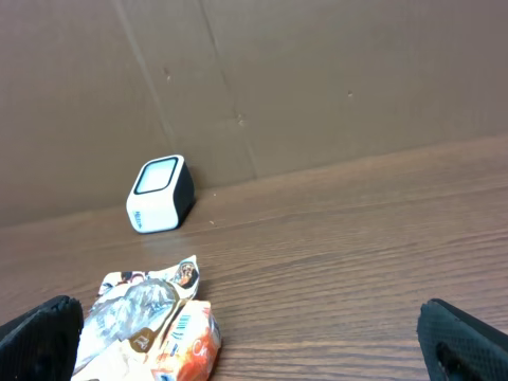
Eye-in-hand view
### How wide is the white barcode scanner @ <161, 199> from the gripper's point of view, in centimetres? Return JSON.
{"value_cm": 12.3}

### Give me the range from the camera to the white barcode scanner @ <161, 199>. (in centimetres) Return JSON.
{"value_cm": 55.5}

